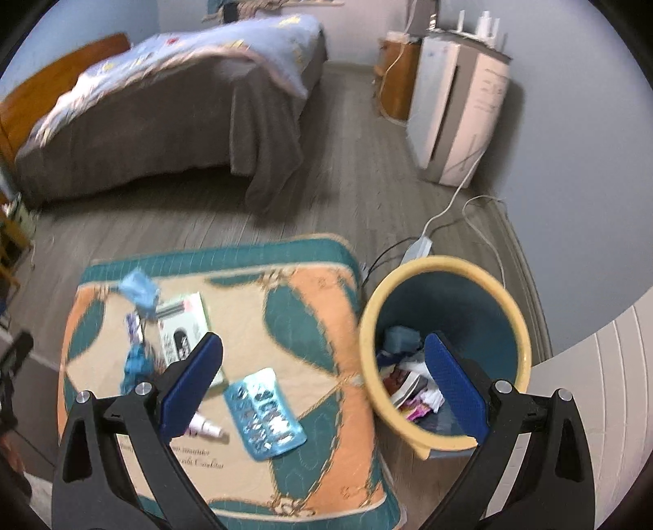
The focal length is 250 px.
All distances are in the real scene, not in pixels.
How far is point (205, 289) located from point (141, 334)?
0.393ft

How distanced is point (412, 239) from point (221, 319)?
57.7 centimetres

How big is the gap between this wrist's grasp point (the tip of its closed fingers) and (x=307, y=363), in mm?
161

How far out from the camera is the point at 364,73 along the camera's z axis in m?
2.048

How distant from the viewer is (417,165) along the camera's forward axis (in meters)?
0.891

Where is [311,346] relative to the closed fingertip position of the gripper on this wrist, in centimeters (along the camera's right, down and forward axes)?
(-1.5, 5.6, 15.3)

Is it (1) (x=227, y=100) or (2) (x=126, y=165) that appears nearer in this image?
(1) (x=227, y=100)

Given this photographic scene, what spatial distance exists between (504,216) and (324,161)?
699 mm

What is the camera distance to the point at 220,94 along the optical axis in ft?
1.571

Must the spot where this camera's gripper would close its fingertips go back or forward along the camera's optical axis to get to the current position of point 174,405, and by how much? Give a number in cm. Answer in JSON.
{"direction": "back", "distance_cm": 6.7}

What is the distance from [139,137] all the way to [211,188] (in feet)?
1.106

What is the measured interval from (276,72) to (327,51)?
5.489ft

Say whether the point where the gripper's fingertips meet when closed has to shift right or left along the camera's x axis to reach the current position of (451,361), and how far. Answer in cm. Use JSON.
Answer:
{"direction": "right", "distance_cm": 4.8}

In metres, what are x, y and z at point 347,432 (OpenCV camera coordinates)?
(0.026, 0.176, 0.225)

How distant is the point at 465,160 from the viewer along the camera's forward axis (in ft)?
2.502

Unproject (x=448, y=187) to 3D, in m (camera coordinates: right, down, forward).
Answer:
(0.494, -0.314, 0.866)

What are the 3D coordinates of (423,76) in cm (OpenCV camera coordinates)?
(39.7, -75.4, 71.7)

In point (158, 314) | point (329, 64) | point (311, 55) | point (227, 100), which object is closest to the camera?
point (158, 314)

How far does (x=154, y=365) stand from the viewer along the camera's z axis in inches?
10.18

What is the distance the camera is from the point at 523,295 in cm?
56.0

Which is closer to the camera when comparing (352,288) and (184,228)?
(352,288)

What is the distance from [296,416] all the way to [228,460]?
10.0 centimetres

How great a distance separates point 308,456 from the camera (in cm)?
20.7

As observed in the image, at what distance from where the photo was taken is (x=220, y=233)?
0.690 meters

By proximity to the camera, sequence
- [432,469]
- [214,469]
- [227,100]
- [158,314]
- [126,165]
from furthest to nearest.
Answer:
1. [126,165]
2. [227,100]
3. [432,469]
4. [158,314]
5. [214,469]

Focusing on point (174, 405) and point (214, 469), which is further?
point (214, 469)

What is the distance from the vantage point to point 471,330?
36.6 centimetres
